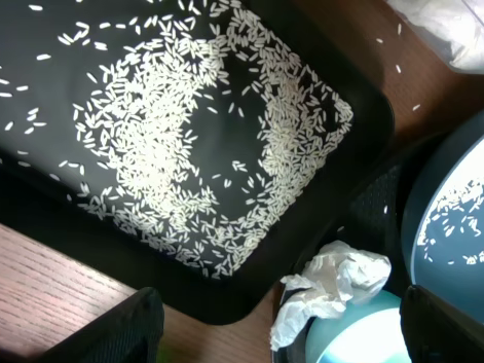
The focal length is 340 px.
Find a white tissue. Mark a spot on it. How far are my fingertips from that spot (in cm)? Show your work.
Where the fingertips would meet: at (279, 305), depth: about 9.5 cm
White tissue: at (345, 274), depth: about 24.0 cm
Ahead = object depth - fingertip depth = 24.0 - 9.5 = 14.5 cm
Right of the fingertips: about 4.6 cm
Down from the fingertips: about 2.9 cm
Distance = sqrt(ahead^2 + right^2 + down^2) = sqrt(14.5^2 + 4.6^2 + 2.9^2) = 15.5 cm
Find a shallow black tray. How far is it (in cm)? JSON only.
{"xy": [16, 195], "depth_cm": 19.6}
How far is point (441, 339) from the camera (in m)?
0.076
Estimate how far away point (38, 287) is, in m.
0.227
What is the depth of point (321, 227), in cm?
23.5
